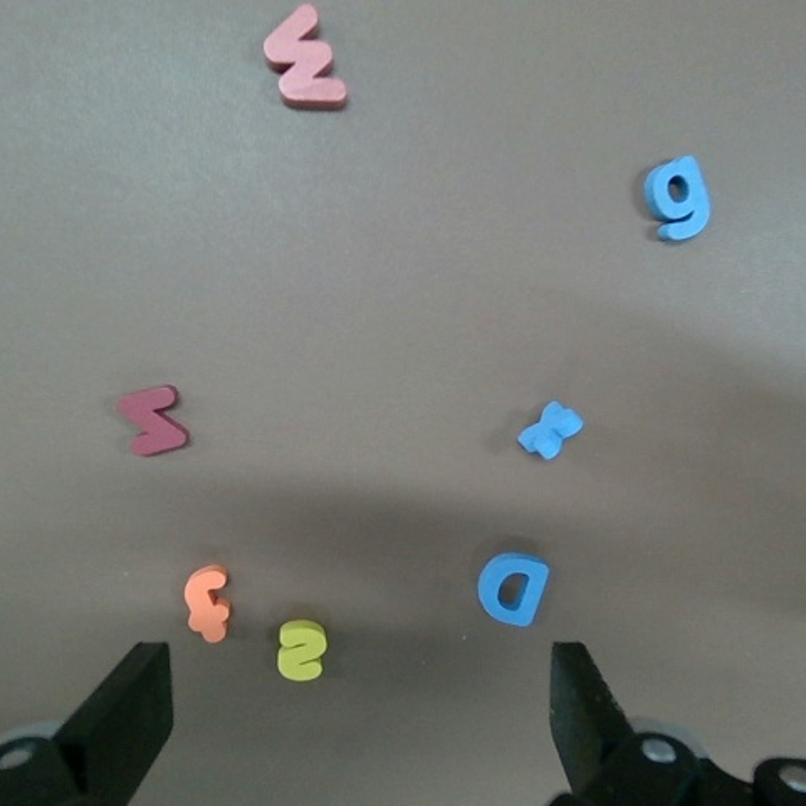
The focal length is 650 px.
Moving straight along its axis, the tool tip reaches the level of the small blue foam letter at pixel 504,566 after 0.13 m.
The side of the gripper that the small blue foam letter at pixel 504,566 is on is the right.
